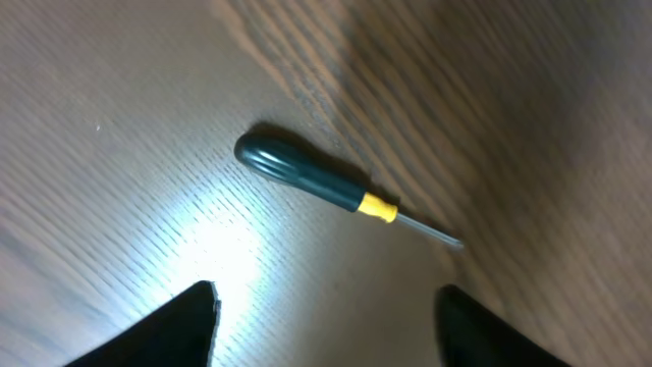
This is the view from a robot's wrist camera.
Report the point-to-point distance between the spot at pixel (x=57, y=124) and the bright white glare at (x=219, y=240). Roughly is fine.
115 mm.
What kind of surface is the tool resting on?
The tool is resting on a brown surface with a wood grain pattern.
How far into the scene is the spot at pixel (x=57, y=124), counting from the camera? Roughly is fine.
192 mm.
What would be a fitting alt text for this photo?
A small screwdriver with a dark handle and a yellow collar lies on a wood-grain surface between two blurry black gripper tips.
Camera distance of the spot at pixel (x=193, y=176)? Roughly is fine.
201 mm.
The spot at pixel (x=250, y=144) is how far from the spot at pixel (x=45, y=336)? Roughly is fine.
200 mm.
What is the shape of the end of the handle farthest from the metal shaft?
It is rounded and bulbous.
